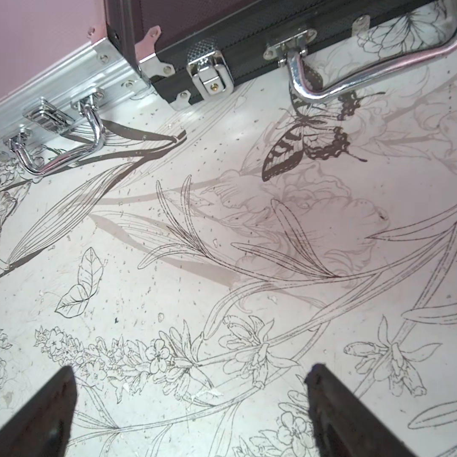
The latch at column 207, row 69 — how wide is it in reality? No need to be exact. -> 3 cm
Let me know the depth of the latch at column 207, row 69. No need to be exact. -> 20 cm
